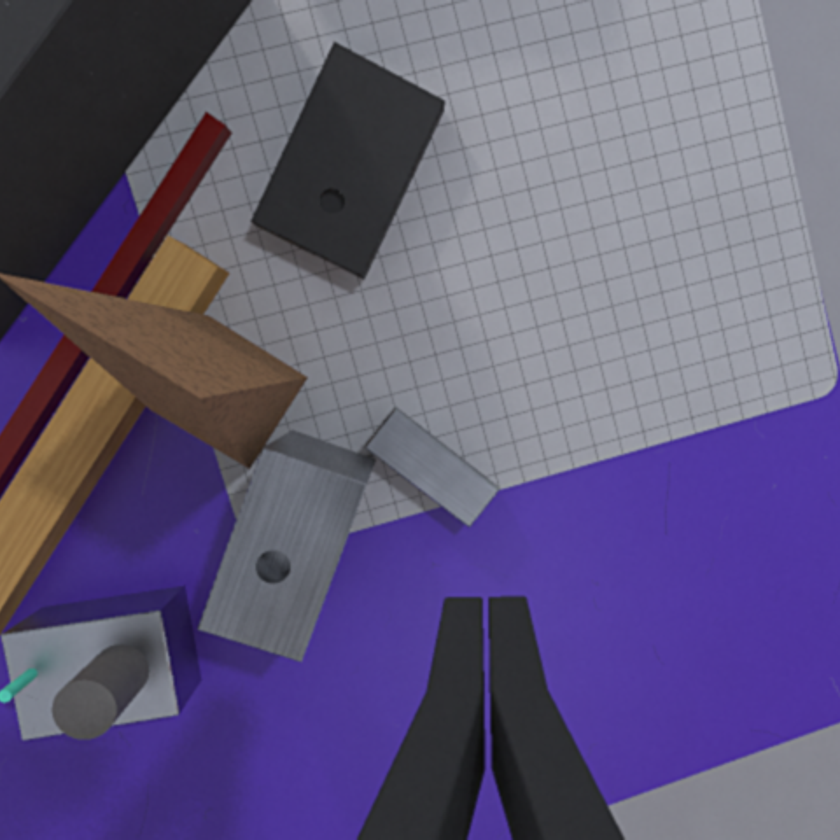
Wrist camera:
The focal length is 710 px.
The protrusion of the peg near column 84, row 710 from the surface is 1.3 in.
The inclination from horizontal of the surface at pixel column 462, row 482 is 0 deg.
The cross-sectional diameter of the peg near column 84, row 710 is 0.9 in.
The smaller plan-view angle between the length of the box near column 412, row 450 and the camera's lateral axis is 38 deg.
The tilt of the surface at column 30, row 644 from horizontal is 0 deg.
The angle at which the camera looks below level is 85 deg.
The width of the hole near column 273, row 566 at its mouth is 0.5 in.
